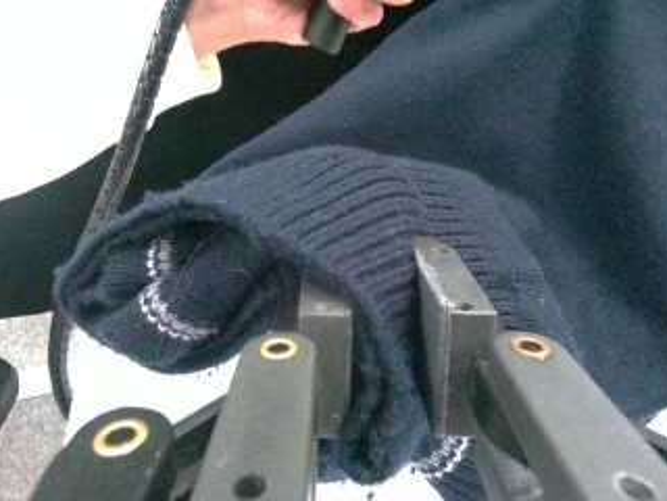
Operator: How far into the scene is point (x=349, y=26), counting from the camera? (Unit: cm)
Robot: 25.8cm
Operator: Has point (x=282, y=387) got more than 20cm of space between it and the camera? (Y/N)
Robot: N
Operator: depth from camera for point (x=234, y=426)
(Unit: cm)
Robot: 5.6cm
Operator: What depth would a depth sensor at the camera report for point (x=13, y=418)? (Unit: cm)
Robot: 103.7cm
